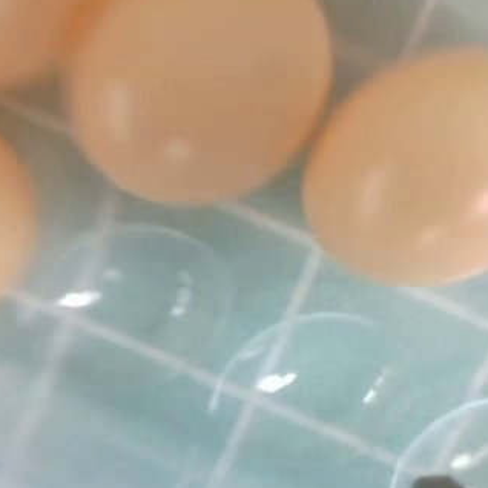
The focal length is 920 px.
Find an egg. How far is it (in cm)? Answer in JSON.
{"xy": [200, 91], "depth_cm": 16.4}
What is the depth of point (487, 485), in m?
0.229
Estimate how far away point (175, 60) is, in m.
0.162
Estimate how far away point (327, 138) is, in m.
0.176
